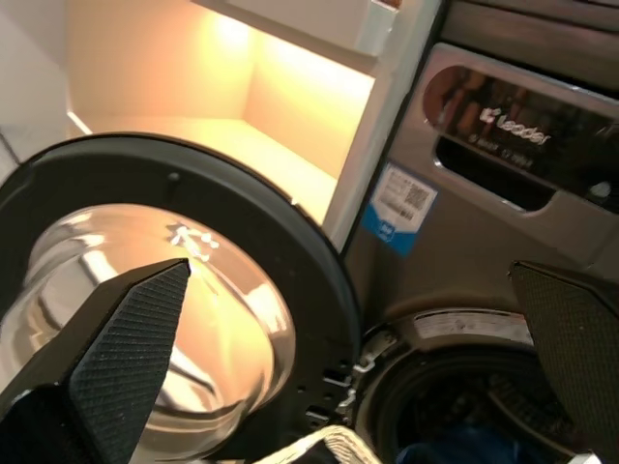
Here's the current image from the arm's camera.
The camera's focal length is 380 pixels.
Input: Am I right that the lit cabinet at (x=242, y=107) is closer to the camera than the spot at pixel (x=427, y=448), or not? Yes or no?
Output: No
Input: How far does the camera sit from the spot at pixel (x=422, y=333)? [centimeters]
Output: 39cm
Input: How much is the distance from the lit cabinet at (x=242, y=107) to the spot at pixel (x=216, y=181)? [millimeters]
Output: 919mm
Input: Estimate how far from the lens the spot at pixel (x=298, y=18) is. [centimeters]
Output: 33cm
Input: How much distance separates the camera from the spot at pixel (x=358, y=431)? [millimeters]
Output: 478mm
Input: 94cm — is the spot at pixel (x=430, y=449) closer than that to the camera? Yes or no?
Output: Yes
